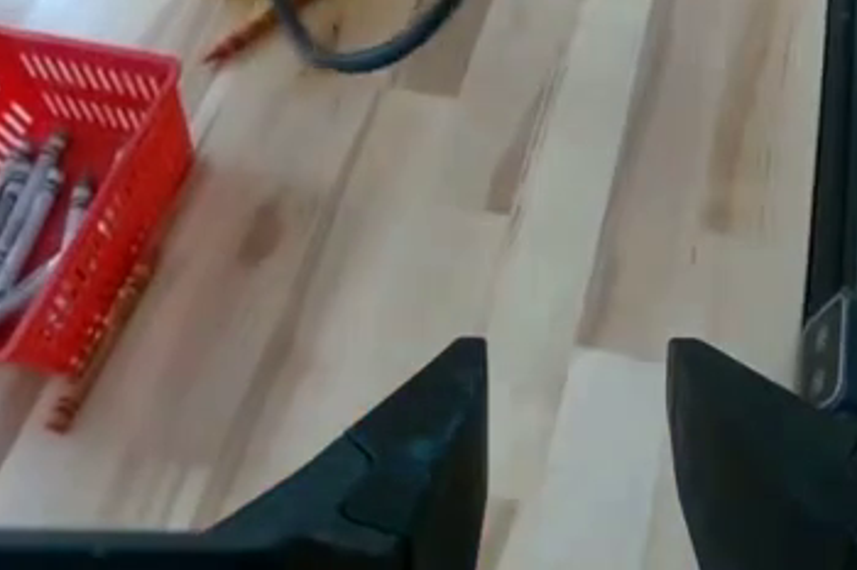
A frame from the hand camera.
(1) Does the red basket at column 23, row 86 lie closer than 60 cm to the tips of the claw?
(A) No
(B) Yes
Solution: (B)
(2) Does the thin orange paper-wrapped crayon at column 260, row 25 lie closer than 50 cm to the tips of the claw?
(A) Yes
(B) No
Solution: (A)
